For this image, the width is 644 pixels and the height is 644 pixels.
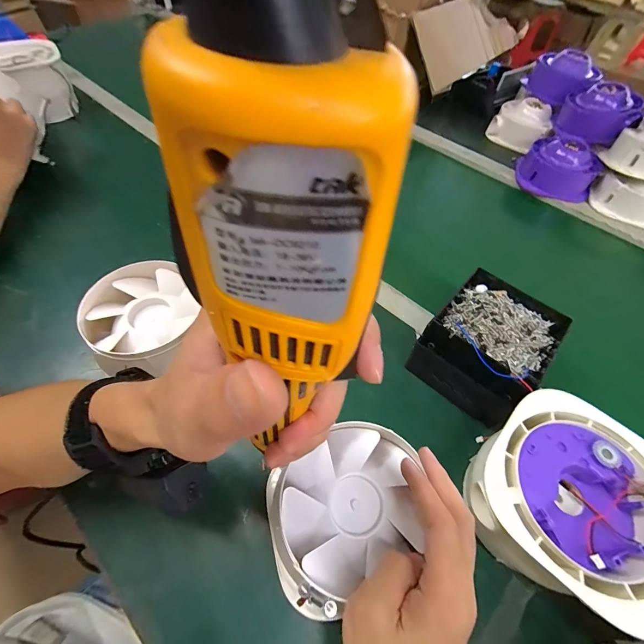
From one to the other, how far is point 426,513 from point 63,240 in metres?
0.586

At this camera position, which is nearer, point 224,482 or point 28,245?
point 224,482

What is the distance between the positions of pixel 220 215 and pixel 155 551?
34.0 cm

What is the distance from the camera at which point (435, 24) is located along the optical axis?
645 mm

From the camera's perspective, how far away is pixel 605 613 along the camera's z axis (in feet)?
0.646

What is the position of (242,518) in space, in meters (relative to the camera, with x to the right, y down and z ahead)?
(-0.076, 0.187, 0.305)

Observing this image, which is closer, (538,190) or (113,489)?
(113,489)

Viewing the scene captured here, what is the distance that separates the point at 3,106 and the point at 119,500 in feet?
1.884

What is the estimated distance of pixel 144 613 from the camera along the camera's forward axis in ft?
0.852

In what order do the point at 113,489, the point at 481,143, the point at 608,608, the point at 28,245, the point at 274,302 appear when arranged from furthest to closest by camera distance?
the point at 481,143 > the point at 28,245 > the point at 113,489 > the point at 608,608 > the point at 274,302

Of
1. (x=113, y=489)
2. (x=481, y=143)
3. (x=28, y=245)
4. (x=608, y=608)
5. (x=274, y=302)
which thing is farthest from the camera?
(x=481, y=143)

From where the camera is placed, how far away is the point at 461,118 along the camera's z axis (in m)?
0.824

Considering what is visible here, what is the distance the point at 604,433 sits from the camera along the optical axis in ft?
0.880

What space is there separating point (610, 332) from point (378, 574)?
96.9cm

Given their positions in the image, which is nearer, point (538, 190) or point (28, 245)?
point (28, 245)

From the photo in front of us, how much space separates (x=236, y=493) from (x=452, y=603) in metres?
0.209

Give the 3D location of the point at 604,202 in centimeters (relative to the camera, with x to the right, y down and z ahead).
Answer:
(52.1, -22.0, 60.1)

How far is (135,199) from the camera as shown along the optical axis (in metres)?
0.529

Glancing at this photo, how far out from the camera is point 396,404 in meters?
0.375

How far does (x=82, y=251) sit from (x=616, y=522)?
676mm

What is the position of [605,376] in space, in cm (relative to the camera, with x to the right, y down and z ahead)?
(76.4, 14.8, 87.1)

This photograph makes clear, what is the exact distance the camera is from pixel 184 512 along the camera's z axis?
0.296m

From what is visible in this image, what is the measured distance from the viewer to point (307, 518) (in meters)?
0.234
